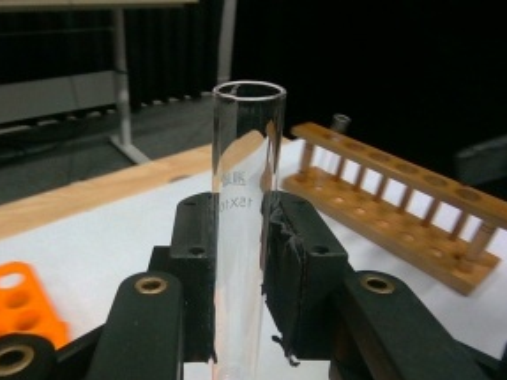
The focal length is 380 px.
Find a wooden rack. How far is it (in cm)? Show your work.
Location: (451, 257)
Endpoints: (299, 171), (484, 247)
Apparent size = √((484 − 299)² + (247 − 171)²) = 200 px
Physical size ≈ 21.2 cm
Depth = focal length × physical size / apparent size = 380 × 21.2 / 200 = 40.3 cm
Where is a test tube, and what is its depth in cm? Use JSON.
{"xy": [249, 202], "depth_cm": 7.8}
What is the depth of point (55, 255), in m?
0.373
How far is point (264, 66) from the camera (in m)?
1.400
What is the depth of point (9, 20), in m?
1.614
